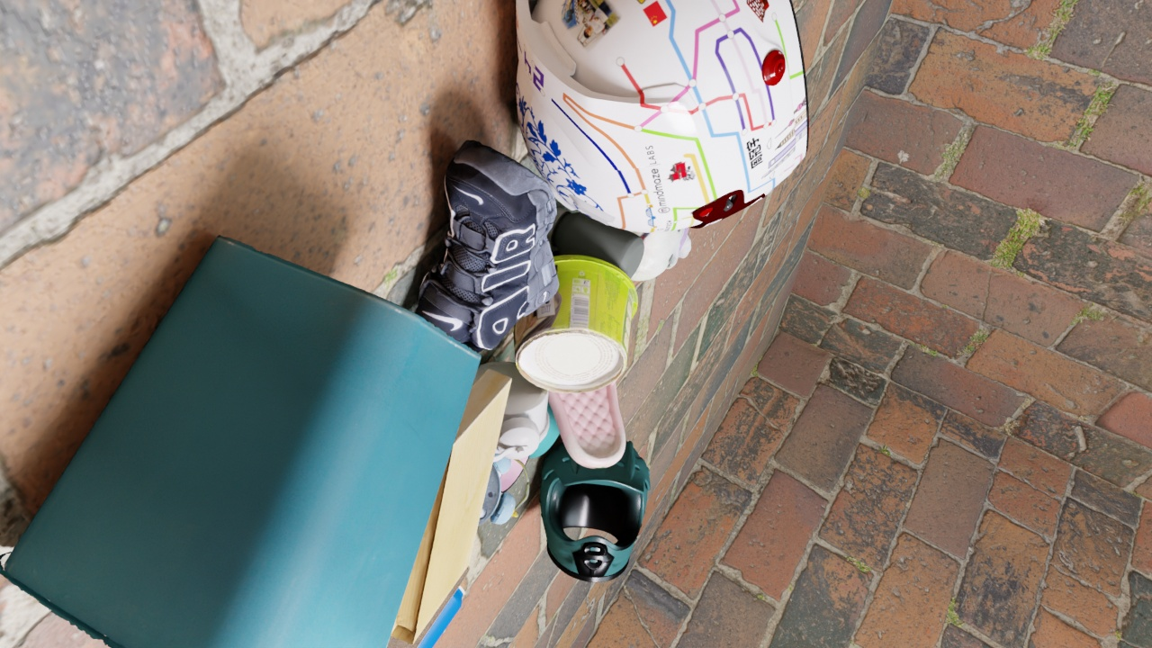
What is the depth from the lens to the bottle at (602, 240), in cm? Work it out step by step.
Edges: (552, 230), (643, 255)
Real size across the view ≈ 10.5 cm
Size in pixels = √((643 - 552)² + (255 - 230)²) = 94 px
Focal length ≈ 830 px
Depth = focal length × real size / size in pixels = 830 × 10.5 / 94 = 92.7 cm
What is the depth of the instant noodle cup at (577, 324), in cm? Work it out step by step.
Edges: (573, 255), (573, 393)
Real size across the view ≈ 14.9 cm
Size in pixels = 393 - 255 = 138 px
Depth = focal length × real size / size in pixels = 830 × 14.9 / 138 = 89.6 cm
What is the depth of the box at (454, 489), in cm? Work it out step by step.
Edges: (501, 373), (413, 644)
Real size across the view ≈ 26.7 cm
Size in pixels = √((501 - 413)² + (644 - 373)²) = 285 px
Depth = focal length × real size / size in pixels = 830 × 26.7 / 285 = 77.8 cm
